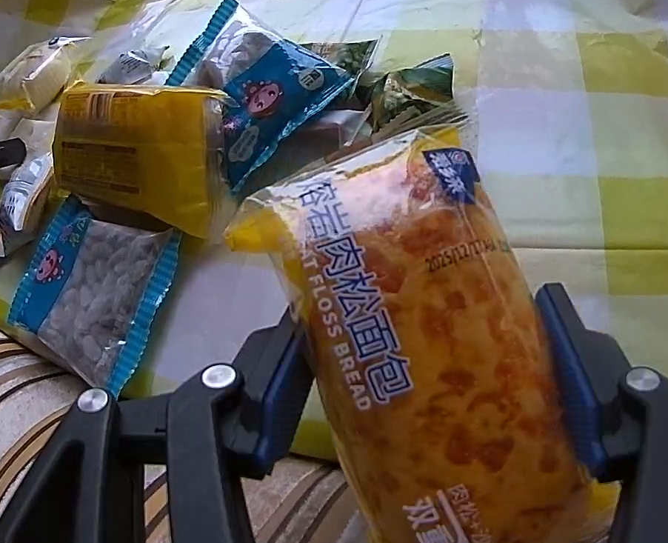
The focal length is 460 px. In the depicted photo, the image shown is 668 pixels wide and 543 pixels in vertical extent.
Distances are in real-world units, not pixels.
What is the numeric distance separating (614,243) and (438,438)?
0.369 feet

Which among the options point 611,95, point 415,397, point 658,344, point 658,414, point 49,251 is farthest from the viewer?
point 49,251

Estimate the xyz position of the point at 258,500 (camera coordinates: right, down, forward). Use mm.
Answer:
(-27, 75, 134)

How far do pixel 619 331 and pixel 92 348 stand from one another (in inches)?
8.05

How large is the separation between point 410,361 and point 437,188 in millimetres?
40

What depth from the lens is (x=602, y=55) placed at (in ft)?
0.634

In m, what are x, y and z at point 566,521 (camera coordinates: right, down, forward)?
(0.047, 0.060, 0.083)

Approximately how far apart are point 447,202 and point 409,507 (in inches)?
2.76

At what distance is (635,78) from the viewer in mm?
180

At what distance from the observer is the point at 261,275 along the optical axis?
188 mm

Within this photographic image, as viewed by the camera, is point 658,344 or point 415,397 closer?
point 415,397

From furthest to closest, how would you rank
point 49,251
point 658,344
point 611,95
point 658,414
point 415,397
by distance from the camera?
point 49,251 > point 611,95 > point 658,344 > point 415,397 > point 658,414

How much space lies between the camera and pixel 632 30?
0.628ft

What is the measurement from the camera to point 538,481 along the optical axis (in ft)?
0.276

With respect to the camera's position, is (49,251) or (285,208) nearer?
(285,208)

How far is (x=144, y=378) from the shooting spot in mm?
180

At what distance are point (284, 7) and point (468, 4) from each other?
13.7 cm

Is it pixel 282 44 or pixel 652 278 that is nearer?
pixel 652 278

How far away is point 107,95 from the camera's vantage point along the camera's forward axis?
0.602 ft

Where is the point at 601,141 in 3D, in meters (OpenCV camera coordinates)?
(0.118, -0.055, 0.171)

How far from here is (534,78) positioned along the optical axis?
20.0 centimetres

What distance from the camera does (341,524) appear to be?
0.405ft

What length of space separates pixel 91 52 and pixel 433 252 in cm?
42.0
